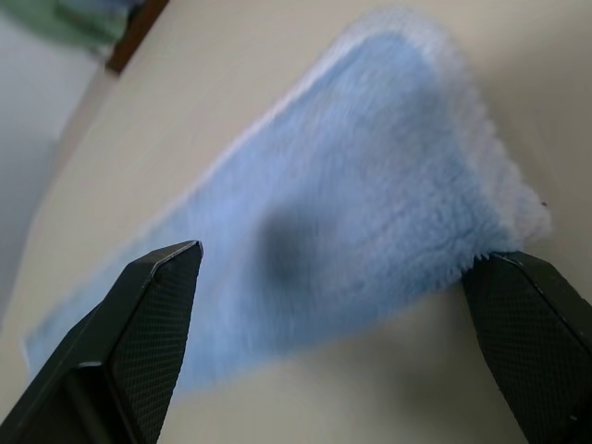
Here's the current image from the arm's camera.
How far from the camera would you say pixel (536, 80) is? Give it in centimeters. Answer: Approx. 8.6 centimeters
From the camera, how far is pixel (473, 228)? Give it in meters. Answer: Approx. 0.077 meters
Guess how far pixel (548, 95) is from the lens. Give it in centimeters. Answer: Approx. 8.3 centimeters
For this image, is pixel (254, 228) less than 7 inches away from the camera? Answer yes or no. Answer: Yes
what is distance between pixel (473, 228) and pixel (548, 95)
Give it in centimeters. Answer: Approx. 3.8 centimeters
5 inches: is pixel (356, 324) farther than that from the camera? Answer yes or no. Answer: No
